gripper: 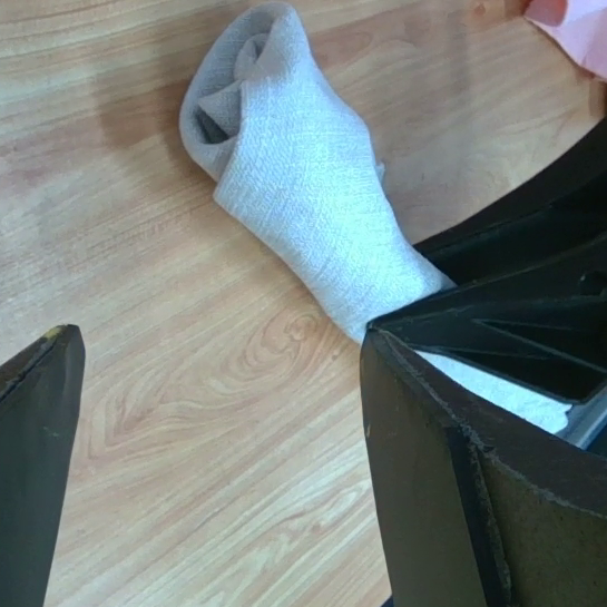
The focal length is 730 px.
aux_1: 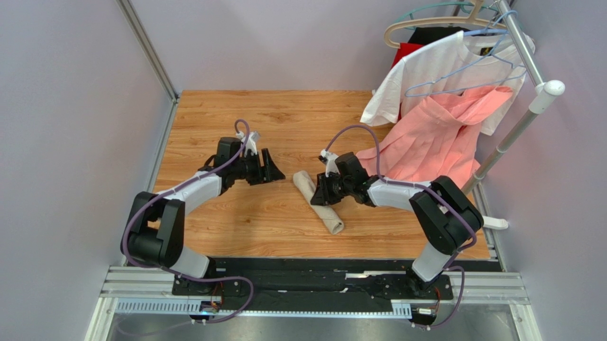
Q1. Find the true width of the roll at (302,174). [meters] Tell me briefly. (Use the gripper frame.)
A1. 0.050 metres or so.

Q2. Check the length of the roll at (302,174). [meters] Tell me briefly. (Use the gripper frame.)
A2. Roughly 0.107 metres at its longest.

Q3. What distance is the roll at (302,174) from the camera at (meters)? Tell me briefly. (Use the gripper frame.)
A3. About 0.220 metres from the camera.

